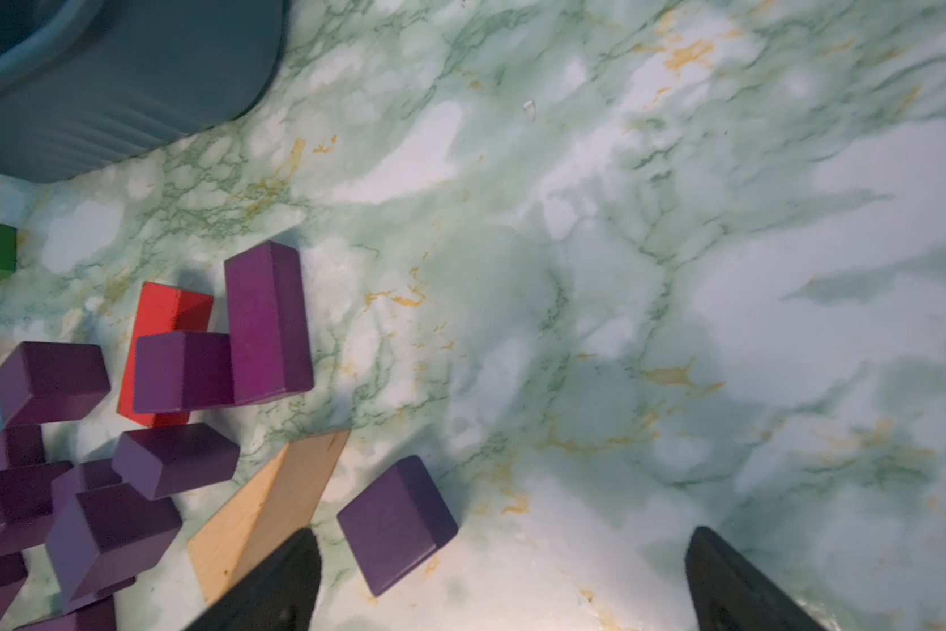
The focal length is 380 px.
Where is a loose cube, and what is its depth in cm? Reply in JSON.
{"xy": [396, 525], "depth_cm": 12.4}
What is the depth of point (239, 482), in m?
0.168
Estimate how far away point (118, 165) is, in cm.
22.2
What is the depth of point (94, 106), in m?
0.165
